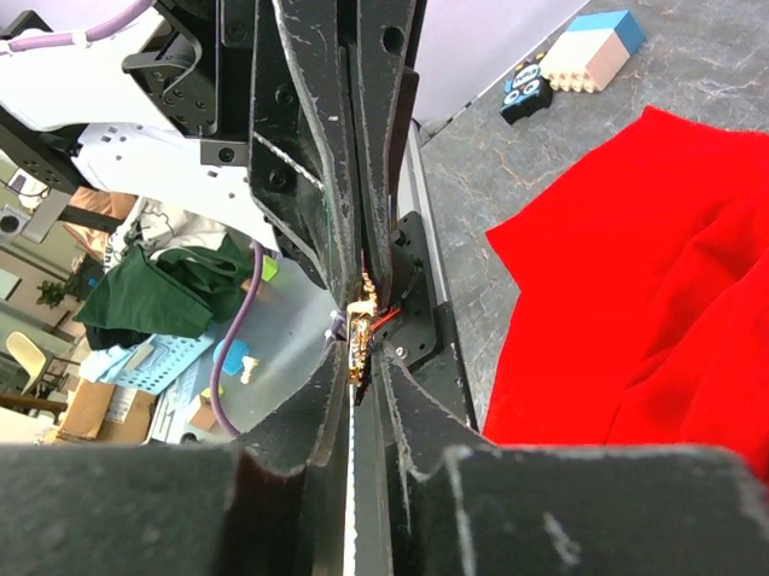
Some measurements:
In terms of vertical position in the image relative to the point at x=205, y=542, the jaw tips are further up.
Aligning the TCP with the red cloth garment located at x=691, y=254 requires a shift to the right.
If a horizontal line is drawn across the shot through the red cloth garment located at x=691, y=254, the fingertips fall below it.
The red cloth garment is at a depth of 27.7 centimeters.
